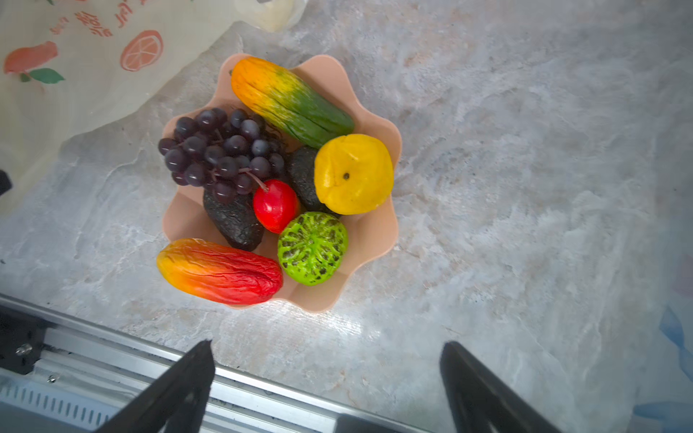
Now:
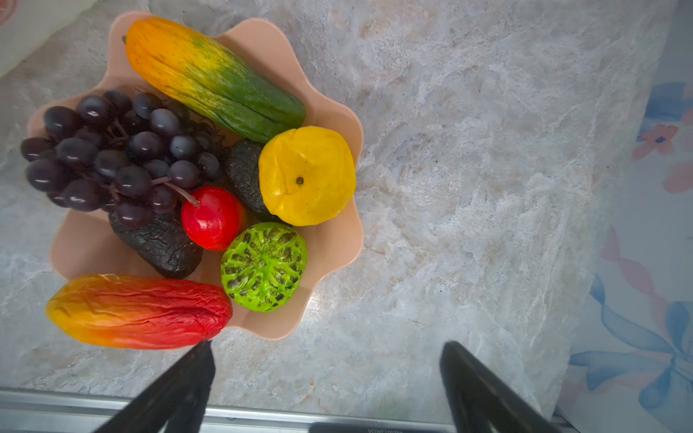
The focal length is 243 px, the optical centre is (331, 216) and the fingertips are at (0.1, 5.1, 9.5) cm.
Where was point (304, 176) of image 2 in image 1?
[350, 171]
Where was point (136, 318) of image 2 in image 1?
[216, 271]
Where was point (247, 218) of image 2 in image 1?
[300, 207]
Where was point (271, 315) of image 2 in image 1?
[313, 290]
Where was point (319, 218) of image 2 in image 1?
[361, 207]
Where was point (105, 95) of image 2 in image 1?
[213, 110]
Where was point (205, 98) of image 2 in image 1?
[280, 113]
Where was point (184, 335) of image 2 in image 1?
[246, 293]
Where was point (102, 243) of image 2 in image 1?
[195, 218]
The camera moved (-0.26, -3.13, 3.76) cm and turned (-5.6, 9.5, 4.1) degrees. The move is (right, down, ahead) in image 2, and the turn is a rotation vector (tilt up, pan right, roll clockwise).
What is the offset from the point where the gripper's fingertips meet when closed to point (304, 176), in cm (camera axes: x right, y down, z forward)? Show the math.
Same point in image 1: (350, 171)
Lens distortion: small
With the camera's turn undone = (350, 171) rotated by (5.6, -9.5, -4.1) degrees = (305, 146)
Shift in y = 146 - 176 = -30 px
Pixels from centre = 146 - 216 = -70 px
Depth = (focal length · move down - pixels from centre · move ahead) / shift = (243 · (-3.13) - (-70) · 3.76) / (-30) = (-760.59 - (-263.2)) / (-30) = -497.39 / (-30) = 16.6 cm
Right of the camera = (x - centre x) · depth / focal length = (304 - 331) · 16.6 / 243 = -1.8 cm
Down from the camera = (y - centre y) · depth / focal length = (176 - 216) · 16.6 / 243 = -2.7 cm
From the fingertips = (right, down, depth) - fingertips = (-1.8, -2.7, 16.6) - (0.1, 5.1, 9.5) = (-1.9, -7.8, 7.1) cm
Between the fingers? no
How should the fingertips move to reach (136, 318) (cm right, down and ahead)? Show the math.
Same point in image 1: (216, 271)
Lens distortion: small
With the camera's turn undone = (216, 271) rotated by (5.6, -9.5, -4.1) degrees = (169, 261)
Shift in y = 261 - 318 = -57 px
Pixels from centre = 261 - 216 = 45 px
Depth = (focal length · move down - pixels from centre · move ahead) / shift = (243 · (-3.13) - 45 · 3.76) / (-57) = (-760.59 - 169.2) / (-57) = -929.79 / (-57) = 16.3 cm
Right of the camera ≈ -13.1 cm
Down from the camera ≈ 6.4 cm
From the fingertips = (right, down, depth) - fingertips = (-13.1, 6.4, 16.3) - (0.1, 5.1, 9.5) = (-13.2, 1.3, 6.8) cm
Between the fingers? no
